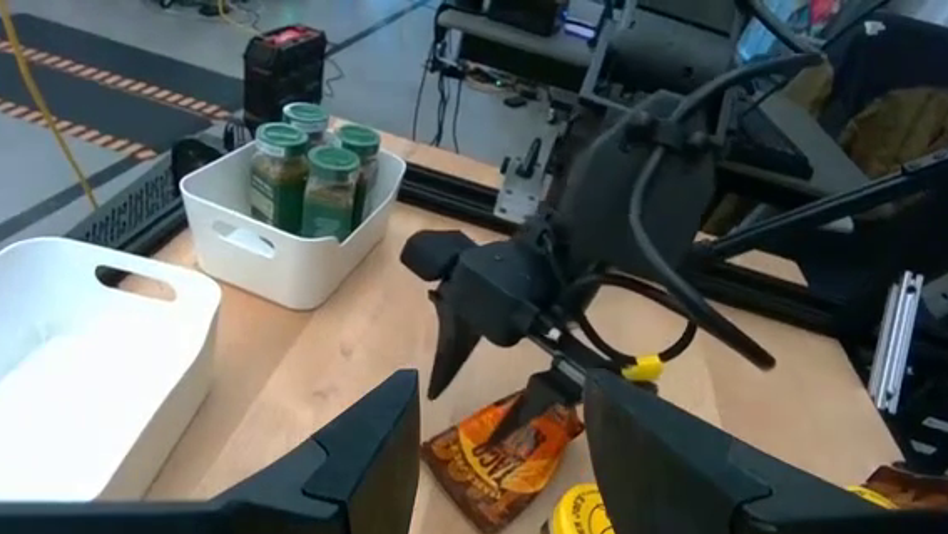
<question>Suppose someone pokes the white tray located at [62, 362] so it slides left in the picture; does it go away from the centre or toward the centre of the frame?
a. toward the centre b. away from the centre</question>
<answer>b.</answer>
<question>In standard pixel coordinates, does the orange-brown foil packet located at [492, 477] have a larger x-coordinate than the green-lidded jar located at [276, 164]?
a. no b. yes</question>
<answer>b.</answer>
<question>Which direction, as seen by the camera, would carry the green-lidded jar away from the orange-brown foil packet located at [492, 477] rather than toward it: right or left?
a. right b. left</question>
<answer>b.</answer>
